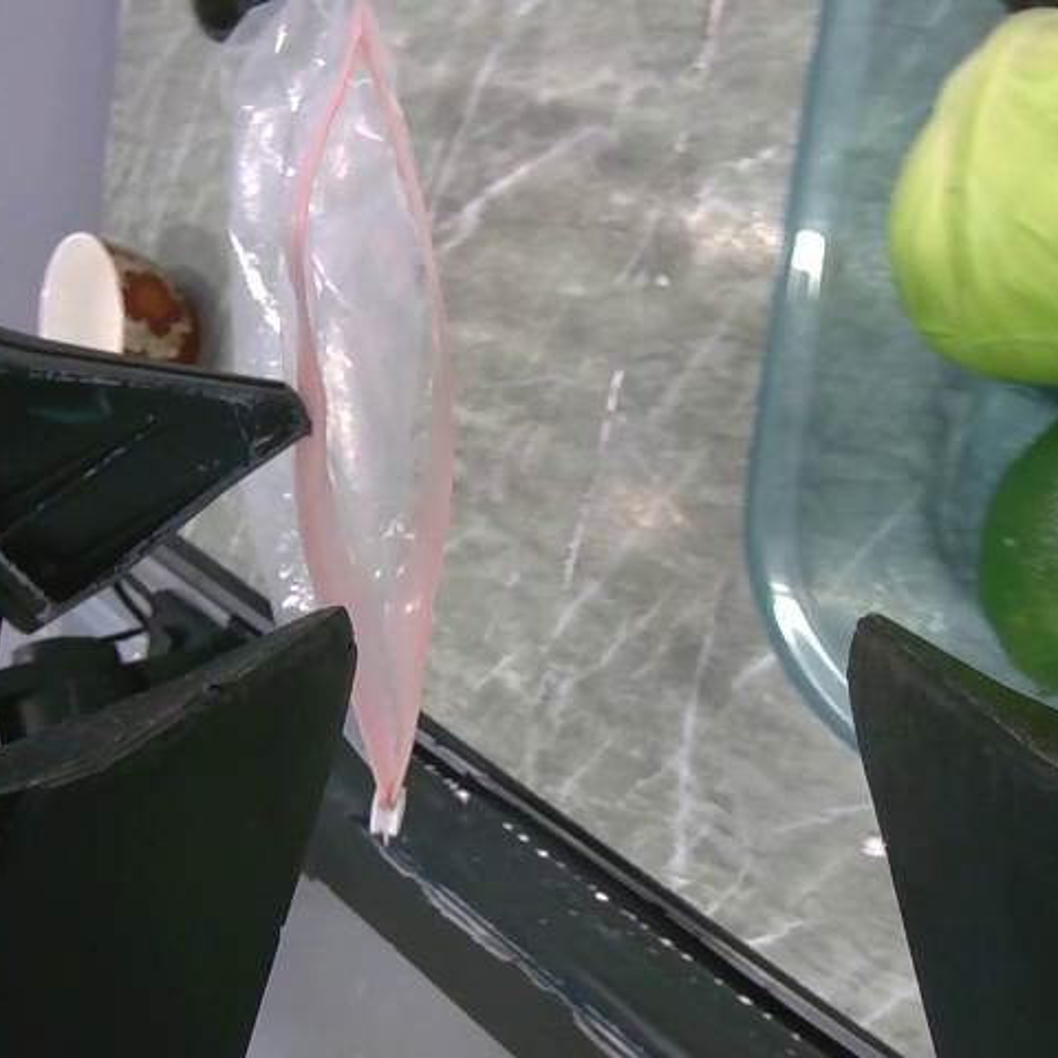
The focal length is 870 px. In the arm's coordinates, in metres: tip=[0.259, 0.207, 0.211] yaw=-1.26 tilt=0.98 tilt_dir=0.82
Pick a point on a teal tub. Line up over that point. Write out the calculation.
Teal tub: pixel (785, 375)
Where the gripper would land: (945, 546)
Offset right in the image ≈ -0.024 m
Offset up in the image ≈ 0.055 m
Image right, in the arm's axes = (cos(yaw), sin(yaw)) = (cos(-1.26), sin(-1.26)) = (0.306, -0.952)
Image up, in the arm's axes = (-sin(yaw), cos(yaw)) = (0.952, 0.306)
Move = offset right · image right + offset up · image up = -0.024 · (0.306, -0.952) + 0.055 · (0.952, 0.306) = (0.045, 0.040) m
Goal = tip + move = (0.259, 0.207) + (0.045, 0.040) = (0.304, 0.247) m
Length of the move = √(0.045² + 0.040²) = 0.060 m
Lined up before the move (within 0.02 m)? 0.060 ≥ 0.02, so no
